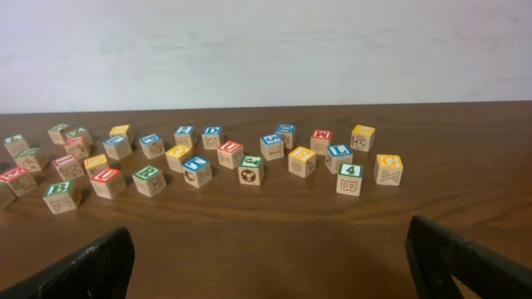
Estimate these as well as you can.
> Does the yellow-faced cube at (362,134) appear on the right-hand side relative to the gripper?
Yes.
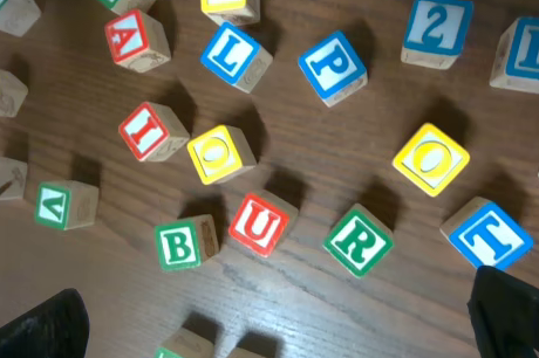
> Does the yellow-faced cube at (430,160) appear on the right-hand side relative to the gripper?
Yes.
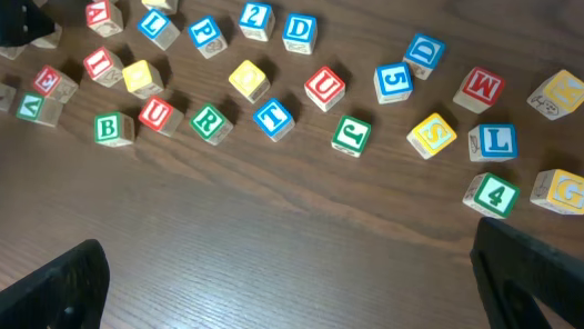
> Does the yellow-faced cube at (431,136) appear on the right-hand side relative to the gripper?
Yes.
